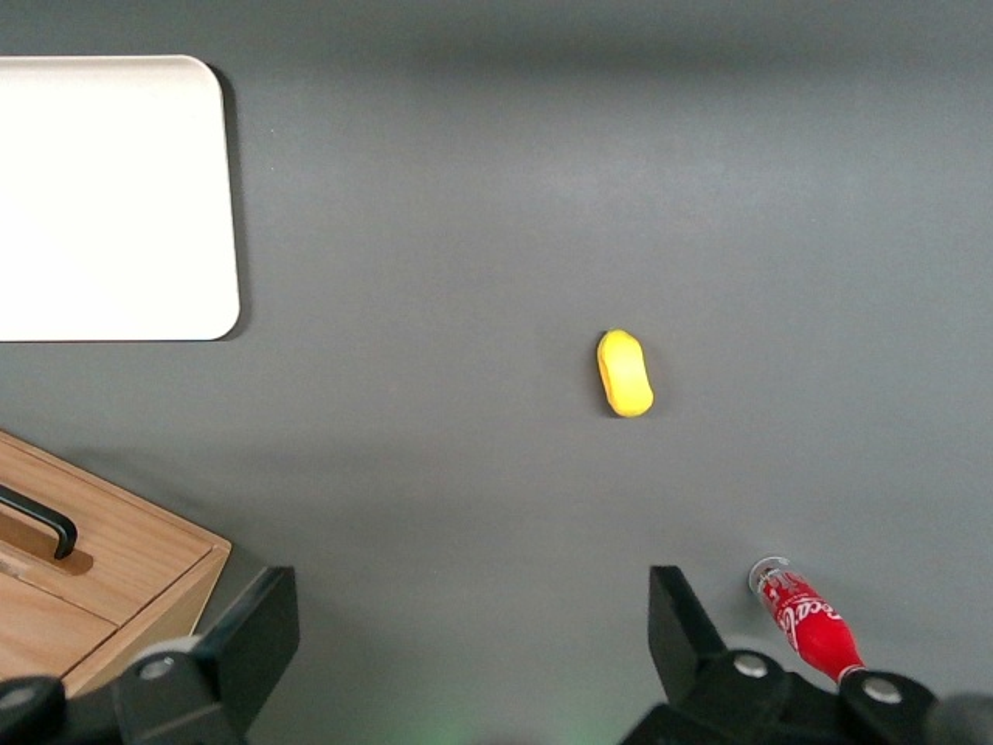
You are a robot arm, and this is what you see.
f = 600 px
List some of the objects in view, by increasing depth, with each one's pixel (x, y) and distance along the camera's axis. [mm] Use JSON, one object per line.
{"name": "red coca-cola bottle", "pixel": [810, 624], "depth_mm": 533}
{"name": "wooden drawer box", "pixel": [137, 575], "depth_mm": 545}
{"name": "yellow object", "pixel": [629, 391], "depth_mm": 559}
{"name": "white rectangular tray", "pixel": [117, 221], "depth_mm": 581}

